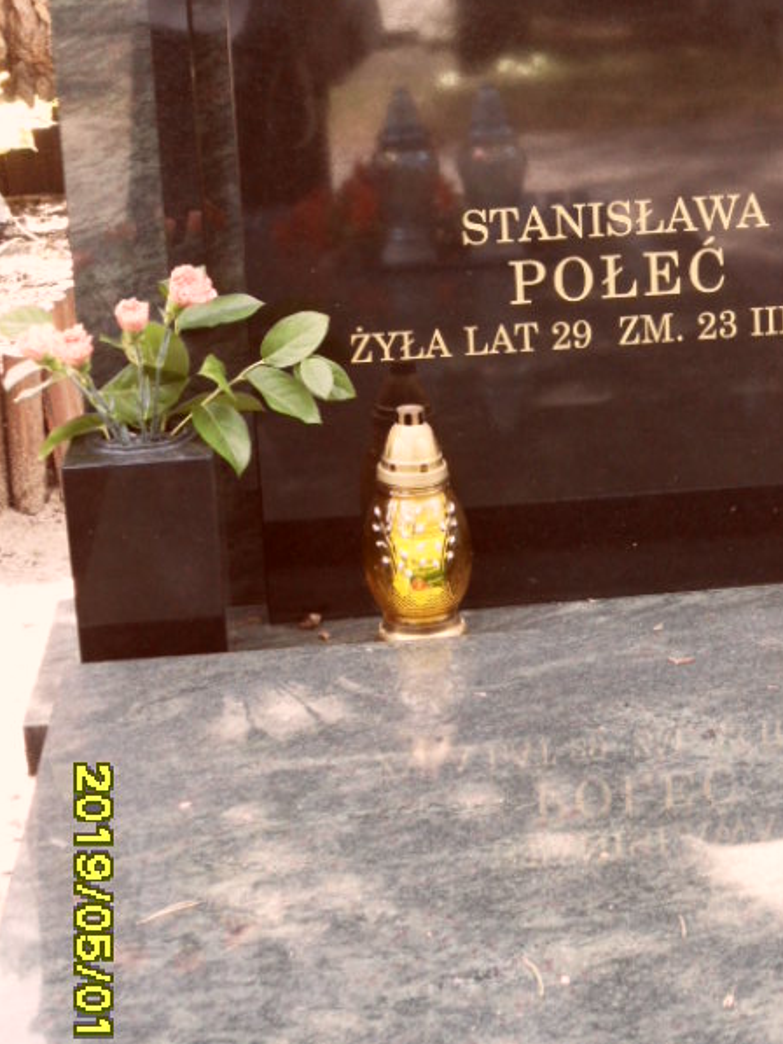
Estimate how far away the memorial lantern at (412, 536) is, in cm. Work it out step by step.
Edges: (413, 403), (413, 641)
Physical size ≈ 24.9 cm
Size in pixels = 641 - 403 = 238 px
Focal length ≈ 2070 px
Distance = focal length * physical size / size in pixels = 2070 * 24.9 / 238 = 216.6 cm
